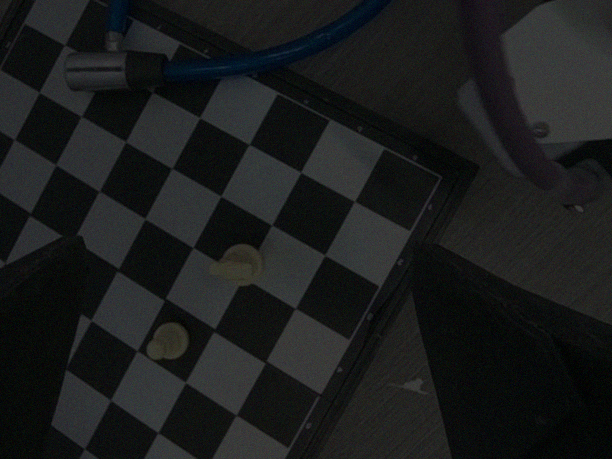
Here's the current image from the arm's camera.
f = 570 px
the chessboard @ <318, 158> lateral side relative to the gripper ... right
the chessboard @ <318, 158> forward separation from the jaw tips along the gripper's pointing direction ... 5.5 inches
